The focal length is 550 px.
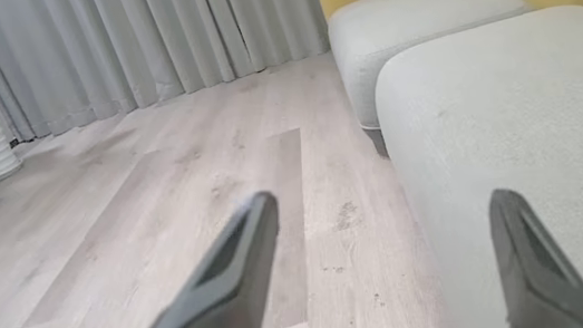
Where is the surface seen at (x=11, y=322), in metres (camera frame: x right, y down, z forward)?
(-0.695, 0.400, 1.476)

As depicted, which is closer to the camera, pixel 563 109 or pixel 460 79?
pixel 563 109

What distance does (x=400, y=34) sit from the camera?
1.499m

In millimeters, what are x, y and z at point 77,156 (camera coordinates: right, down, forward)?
(-1031, -36, 2849)

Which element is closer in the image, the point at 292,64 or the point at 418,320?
the point at 418,320

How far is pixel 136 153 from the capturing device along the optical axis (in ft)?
8.371

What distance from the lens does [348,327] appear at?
3.287ft

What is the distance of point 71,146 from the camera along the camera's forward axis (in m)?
3.080

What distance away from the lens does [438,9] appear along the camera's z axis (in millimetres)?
1595

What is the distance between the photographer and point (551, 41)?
0.952 metres

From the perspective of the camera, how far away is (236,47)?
3.398 meters

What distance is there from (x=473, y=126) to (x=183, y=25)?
112.06 inches

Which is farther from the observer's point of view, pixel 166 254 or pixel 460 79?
pixel 166 254

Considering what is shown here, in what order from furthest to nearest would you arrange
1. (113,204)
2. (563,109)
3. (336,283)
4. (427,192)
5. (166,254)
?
(113,204) → (166,254) → (336,283) → (427,192) → (563,109)

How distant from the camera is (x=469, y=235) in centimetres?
58.5

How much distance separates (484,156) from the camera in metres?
0.664

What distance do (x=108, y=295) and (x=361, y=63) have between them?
2.938ft

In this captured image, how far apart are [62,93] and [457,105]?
10.188ft

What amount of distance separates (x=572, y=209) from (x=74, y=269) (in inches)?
57.96

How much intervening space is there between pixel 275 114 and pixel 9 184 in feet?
4.364

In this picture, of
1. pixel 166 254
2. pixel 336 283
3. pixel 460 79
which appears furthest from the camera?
pixel 166 254

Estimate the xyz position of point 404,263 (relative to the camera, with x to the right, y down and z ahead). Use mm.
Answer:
(235, 209, 1122)

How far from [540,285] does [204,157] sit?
2.147 metres
